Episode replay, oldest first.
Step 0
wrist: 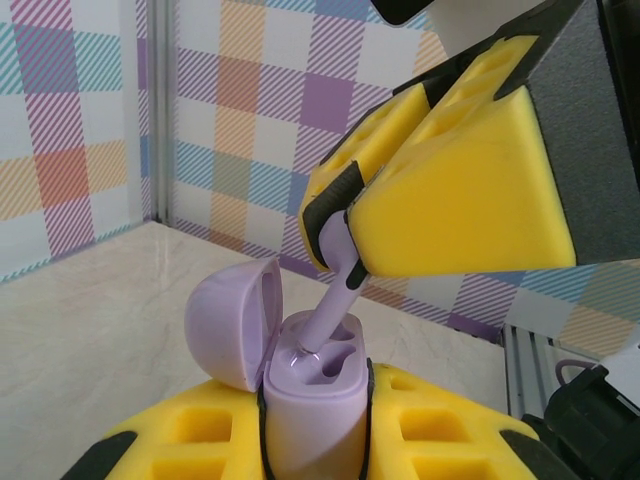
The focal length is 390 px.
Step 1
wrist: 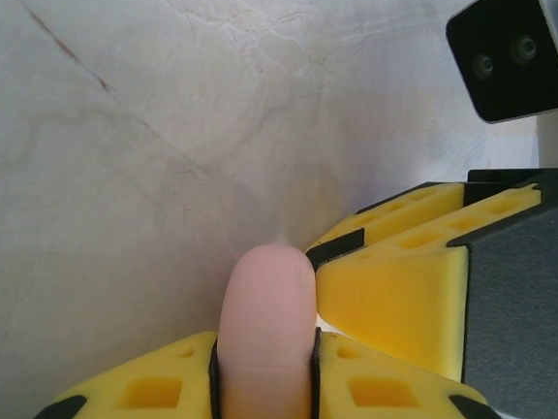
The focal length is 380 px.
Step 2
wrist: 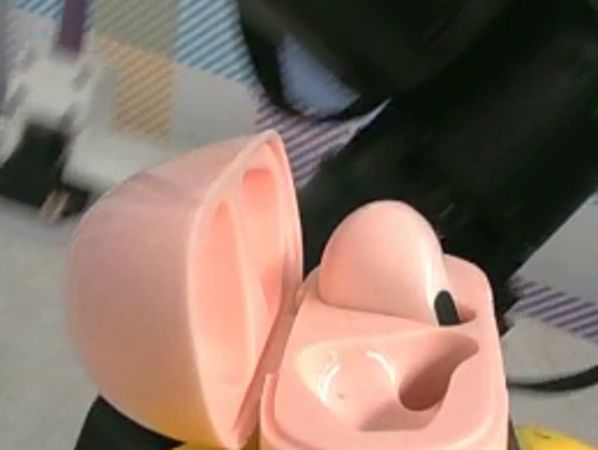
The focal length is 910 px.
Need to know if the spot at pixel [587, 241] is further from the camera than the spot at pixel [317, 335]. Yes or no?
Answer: yes
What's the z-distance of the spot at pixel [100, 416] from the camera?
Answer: about 21.4 cm
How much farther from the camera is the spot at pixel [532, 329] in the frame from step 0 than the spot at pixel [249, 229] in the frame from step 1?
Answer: 56.3 cm
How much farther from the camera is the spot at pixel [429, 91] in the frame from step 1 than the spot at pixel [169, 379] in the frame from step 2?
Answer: 14.0 cm
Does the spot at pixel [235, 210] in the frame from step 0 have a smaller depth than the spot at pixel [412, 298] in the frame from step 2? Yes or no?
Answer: no
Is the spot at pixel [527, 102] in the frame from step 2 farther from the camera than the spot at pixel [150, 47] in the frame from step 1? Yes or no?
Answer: yes
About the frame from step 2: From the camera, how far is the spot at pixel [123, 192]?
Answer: about 7.6 cm
